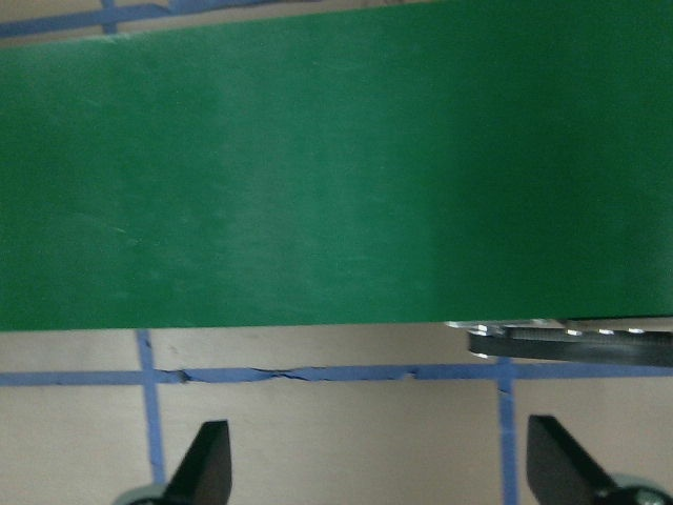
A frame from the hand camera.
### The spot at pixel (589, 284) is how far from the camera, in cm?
About 22.9 cm

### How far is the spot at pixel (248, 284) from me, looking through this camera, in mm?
About 250 mm

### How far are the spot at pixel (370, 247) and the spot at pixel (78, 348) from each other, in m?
About 0.242 m

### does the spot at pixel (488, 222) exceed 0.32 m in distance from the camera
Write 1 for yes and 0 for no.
0

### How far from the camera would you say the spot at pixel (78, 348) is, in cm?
About 34.9 cm

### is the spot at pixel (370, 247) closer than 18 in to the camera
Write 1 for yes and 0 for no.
1

